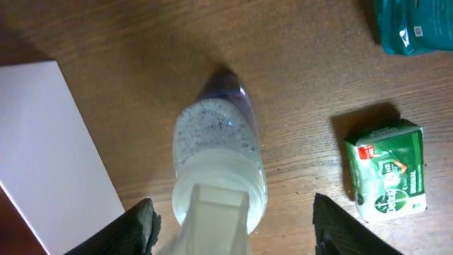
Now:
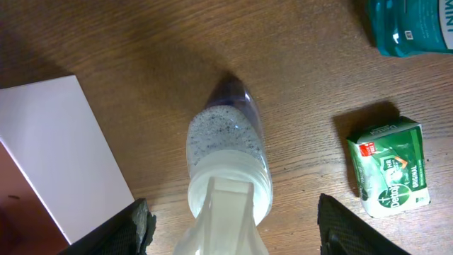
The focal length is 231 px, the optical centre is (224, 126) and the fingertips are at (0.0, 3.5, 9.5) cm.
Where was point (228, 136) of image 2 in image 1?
[220, 133]
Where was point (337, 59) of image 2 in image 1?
[339, 56]
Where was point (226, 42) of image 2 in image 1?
[222, 33]
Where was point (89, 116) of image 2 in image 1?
[71, 107]
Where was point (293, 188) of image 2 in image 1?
[286, 190]
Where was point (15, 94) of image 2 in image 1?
out of view
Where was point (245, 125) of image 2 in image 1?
[240, 121]
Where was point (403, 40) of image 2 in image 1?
[411, 37]
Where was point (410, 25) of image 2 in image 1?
[421, 21]
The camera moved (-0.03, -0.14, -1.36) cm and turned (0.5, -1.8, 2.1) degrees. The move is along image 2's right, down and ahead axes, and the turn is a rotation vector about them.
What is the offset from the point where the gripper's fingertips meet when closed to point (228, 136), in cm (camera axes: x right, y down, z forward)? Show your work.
In image 1: (220, 133)
Lens distortion: small
With the camera's turn undone = (220, 133) rotated by (-0.5, 1.8, -2.1) degrees = (228, 135)
Shift in y = 135 − 136 = -1 px, too small to triangulate
Depth by eye ≈ 12.3 cm
Right of the camera = (x − centre x) × depth / focal length = (228 − 224) × 12.3 / 231 = 0.2 cm
Down from the camera = (y − centre y) × depth / focal length = (136 − 126) × 12.3 / 231 = 0.5 cm
Offset = (right, down, depth) − fingertips = (0.2, 0.5, 12.3) − (0.0, 3.5, 9.5) = (0.2, -3.0, 2.8) cm
If I closed now, would that point be between the fingertips? no
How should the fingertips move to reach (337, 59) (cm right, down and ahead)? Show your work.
In image 1: (339, 56)
Lens distortion: small
With the camera's turn undone = (339, 56) rotated by (-0.5, 1.8, -2.1) degrees = (345, 53)
Shift in x = 345 − 337 = 8 px, too small to triangulate
Depth by eye ≈ 20.0 cm
Right of the camera ≈ 9.9 cm
Down from the camera ≈ -5.9 cm
Offset = (right, down, depth) − fingertips = (9.9, -5.9, 20.0) − (0.0, 3.5, 9.5) = (9.9, -9.4, 10.5) cm
If I closed now, would that point be between the fingertips? no
